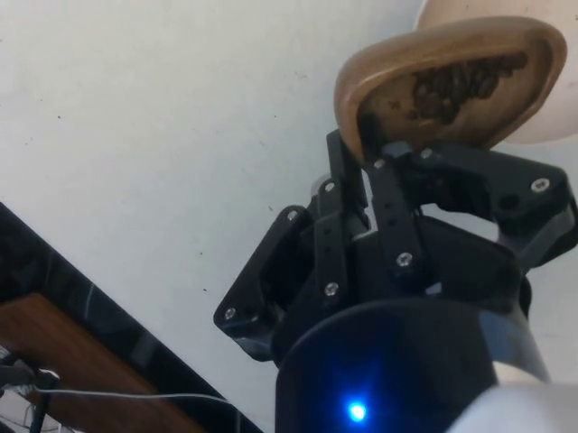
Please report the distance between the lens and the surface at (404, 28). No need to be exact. around 0.35m
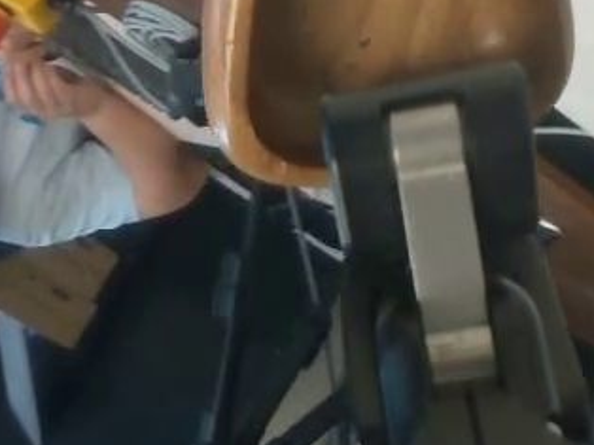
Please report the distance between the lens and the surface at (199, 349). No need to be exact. around 2.93m
